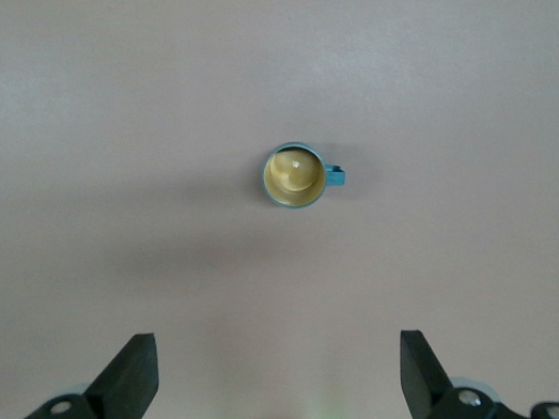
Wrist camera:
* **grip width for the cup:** 9.2 centimeters.
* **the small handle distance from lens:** 58.0 centimeters.
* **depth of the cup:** 59.9 centimeters.
